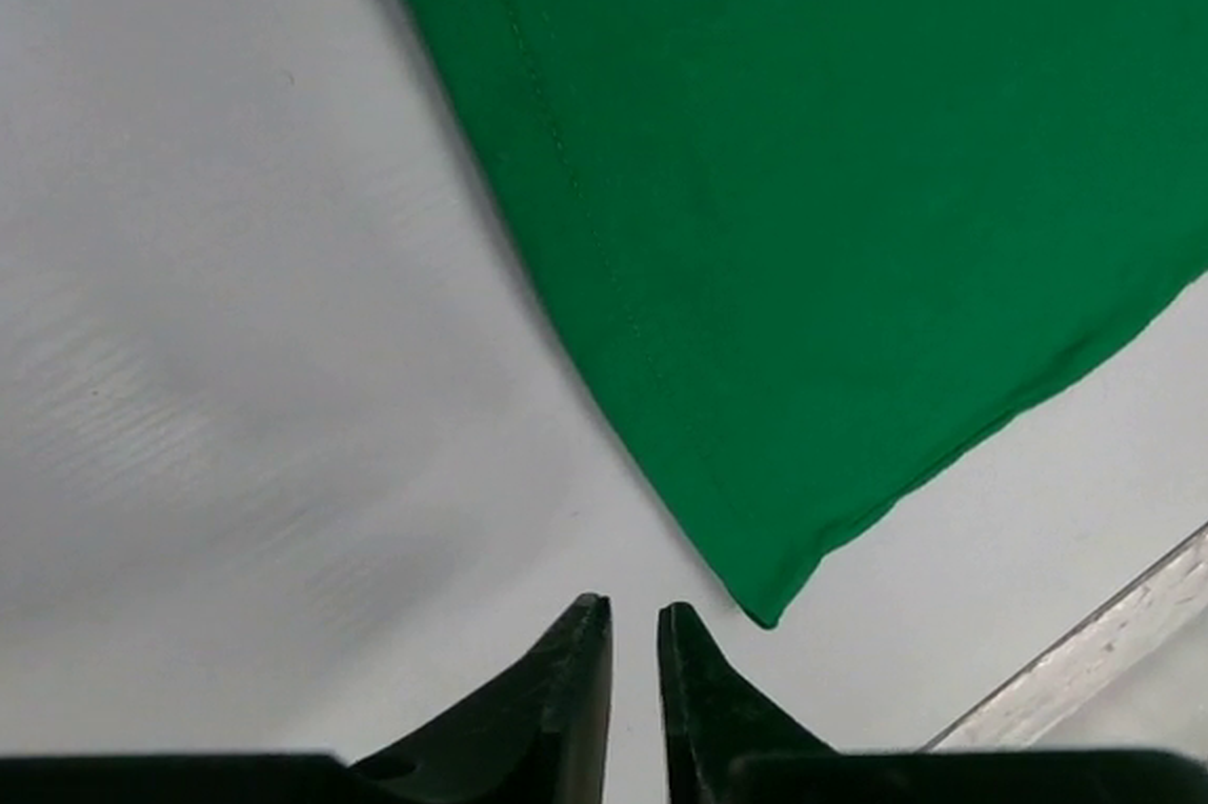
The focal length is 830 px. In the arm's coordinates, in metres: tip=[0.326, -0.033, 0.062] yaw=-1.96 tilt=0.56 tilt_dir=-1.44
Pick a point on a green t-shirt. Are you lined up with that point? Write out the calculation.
Green t-shirt: at (826, 234)
Spot straight below the gripper: (531, 470)
Gap right in the image ≈ 0.076 m
Gap up in the image ≈ 0.042 m
Image right, in the arm's axes = (cos(yaw), sin(yaw)) = (cos(-1.96), sin(-1.96)) = (-0.379, -0.925)
Image up, in the arm's axes = (-sin(yaw), cos(yaw)) = (0.925, -0.379)
Move = gap right × image right + gap up × image up = 0.076 × (-0.379, -0.925) + 0.042 × (0.925, -0.379) = (0.010, -0.086) m
New position = tip + move = (0.326, -0.033) + (0.010, -0.086) = (0.336, -0.119) m
Distance to move = √(0.010² + (-0.086)²) = 0.087 m
Lined up (within 0.02 m)? 0.087 ≥ 0.02, so no
